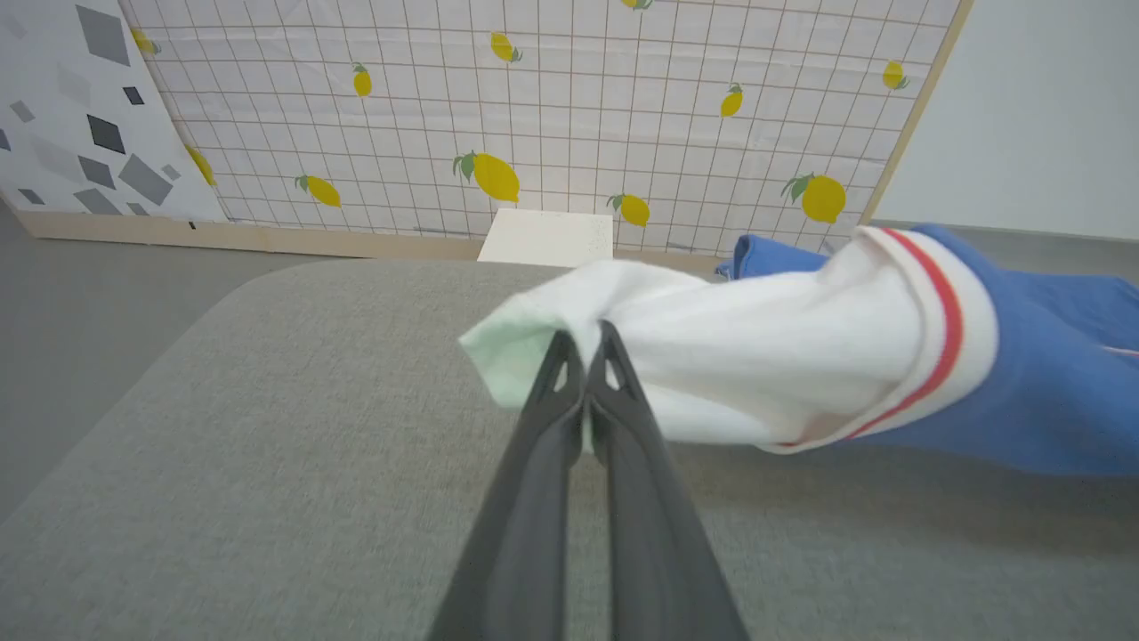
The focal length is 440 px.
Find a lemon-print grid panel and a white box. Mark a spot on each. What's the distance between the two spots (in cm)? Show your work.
Lemon-print grid panel: pixel (552, 117), depth ≈ 67.3 cm
White box: pixel (545, 238), depth ≈ 71.9 cm
Offset in the image plane ≈ 18.0 cm
Depth offset = 71.9 - 67.3 = 4.6 cm
Straight-line distance = √(offset in the image plane² + depth offset²) = √(18.0² + 4.6²) = 18.6 cm
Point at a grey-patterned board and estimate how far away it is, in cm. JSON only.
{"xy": [81, 125], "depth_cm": 71.9}
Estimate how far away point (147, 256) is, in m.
0.869
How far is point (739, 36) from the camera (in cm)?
58.6
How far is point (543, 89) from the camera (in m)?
0.648
